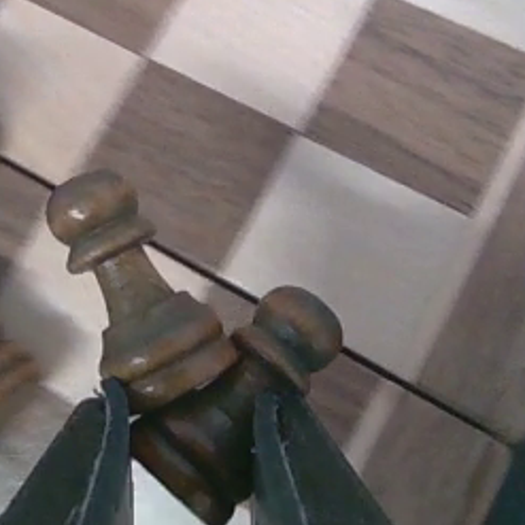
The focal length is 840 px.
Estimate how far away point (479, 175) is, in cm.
13.3
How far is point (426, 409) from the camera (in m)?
0.126
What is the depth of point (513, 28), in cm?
13.9
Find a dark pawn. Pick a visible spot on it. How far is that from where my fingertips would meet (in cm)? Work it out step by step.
Where the fingertips would meet: at (189, 442), depth ≈ 9.6 cm
Dark pawn: at (196, 443), depth ≈ 8.8 cm
Forward = object depth - fingertip depth = 8.8 - 9.6 = -0.8 cm
Right of the fingertips ≈ 0.1 cm
Down from the fingertips ≈ -0.2 cm
Total distance = sqrt(forward^2 + right^2 + down^2) = sqrt((-0.8)^2 + 0.1^2 + (-0.2)^2) = 0.8 cm
